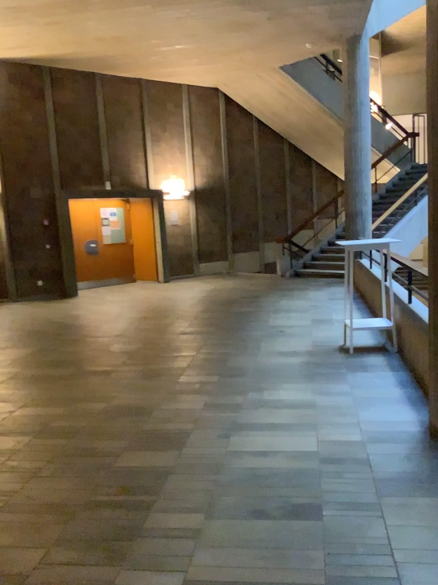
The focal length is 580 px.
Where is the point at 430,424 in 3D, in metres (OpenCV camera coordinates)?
(1.42, 0.88, 3.89)

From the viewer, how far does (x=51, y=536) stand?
9.46 ft

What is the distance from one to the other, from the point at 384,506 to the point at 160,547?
116 cm

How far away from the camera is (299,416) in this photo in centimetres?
438

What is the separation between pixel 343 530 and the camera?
109 inches

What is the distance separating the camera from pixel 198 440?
402cm

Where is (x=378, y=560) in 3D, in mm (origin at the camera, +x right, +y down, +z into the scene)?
(698, 1171, 2537)

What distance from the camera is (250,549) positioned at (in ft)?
8.75

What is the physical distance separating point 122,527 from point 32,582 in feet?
1.69

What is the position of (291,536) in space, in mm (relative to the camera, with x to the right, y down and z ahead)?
(344, 1155, 2760)

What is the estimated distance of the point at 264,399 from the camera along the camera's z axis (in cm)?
480

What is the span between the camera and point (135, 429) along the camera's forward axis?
14.0ft

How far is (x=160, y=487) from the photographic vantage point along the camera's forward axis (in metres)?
3.35

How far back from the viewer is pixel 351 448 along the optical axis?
372cm
